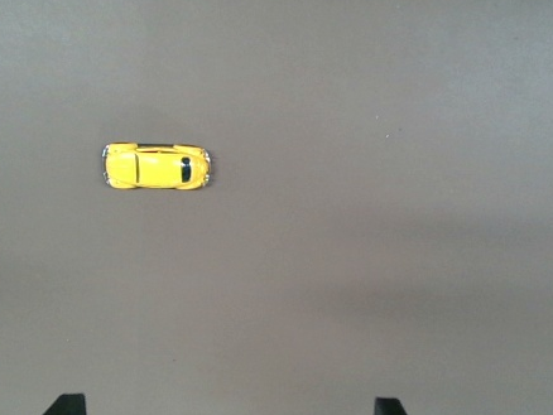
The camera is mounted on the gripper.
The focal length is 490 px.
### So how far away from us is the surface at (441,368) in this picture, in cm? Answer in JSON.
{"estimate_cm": 59.1}

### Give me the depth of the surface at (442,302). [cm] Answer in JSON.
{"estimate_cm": 57.5}

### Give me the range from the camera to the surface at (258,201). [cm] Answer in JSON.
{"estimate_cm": 54.3}

